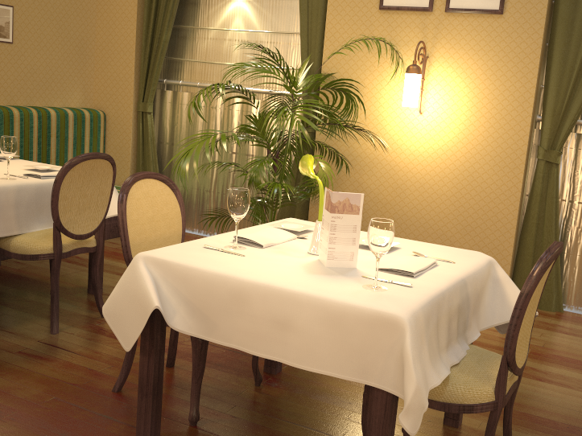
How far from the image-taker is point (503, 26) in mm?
4856

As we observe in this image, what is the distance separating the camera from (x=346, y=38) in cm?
543

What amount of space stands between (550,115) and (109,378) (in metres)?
3.31

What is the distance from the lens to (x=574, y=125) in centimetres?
475

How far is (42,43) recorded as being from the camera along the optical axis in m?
6.14

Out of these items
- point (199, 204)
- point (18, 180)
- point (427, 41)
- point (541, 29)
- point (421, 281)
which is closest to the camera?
point (421, 281)

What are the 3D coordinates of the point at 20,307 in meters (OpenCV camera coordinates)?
(-1.54, 0.51, 4.17)

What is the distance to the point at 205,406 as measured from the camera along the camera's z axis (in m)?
3.09

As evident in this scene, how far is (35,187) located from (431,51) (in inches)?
113

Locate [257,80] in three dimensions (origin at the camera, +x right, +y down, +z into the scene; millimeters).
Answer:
(-287, -1181, 6131)

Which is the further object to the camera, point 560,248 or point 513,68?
point 513,68

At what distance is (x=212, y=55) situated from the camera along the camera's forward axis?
6325 mm

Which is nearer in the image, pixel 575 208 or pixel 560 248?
pixel 560 248

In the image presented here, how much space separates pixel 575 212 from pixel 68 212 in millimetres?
3362

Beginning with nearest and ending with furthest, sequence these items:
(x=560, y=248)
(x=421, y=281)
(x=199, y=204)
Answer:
(x=560, y=248)
(x=421, y=281)
(x=199, y=204)

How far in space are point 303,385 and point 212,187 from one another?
3.32 meters

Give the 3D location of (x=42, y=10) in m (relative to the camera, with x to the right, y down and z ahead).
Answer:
(-2.07, -1.73, 6.09)

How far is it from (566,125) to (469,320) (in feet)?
8.57

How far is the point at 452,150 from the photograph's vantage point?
513 cm

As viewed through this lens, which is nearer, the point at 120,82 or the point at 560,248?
the point at 560,248

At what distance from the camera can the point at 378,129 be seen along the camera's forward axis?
5394 millimetres

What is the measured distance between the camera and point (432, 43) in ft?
16.8

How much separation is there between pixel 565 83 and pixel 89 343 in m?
3.42
